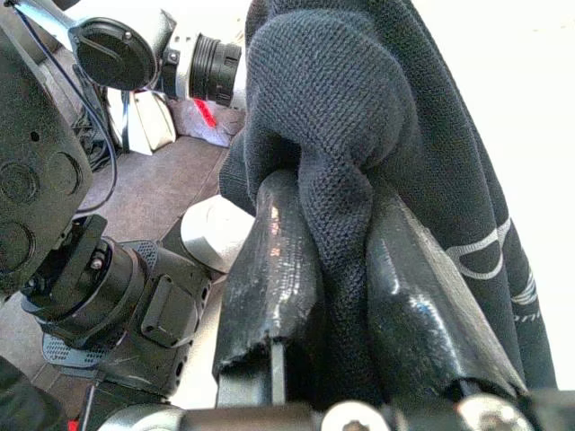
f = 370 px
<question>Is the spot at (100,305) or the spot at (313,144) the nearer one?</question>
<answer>Should be the spot at (313,144).</answer>
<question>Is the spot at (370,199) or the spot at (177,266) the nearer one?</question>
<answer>Should be the spot at (370,199).</answer>
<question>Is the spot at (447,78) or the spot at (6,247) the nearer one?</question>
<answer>Should be the spot at (447,78).</answer>
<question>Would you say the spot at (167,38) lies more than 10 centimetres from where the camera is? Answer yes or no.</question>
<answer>yes</answer>
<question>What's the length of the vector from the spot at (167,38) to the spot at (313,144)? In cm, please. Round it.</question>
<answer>About 28 centimetres.</answer>
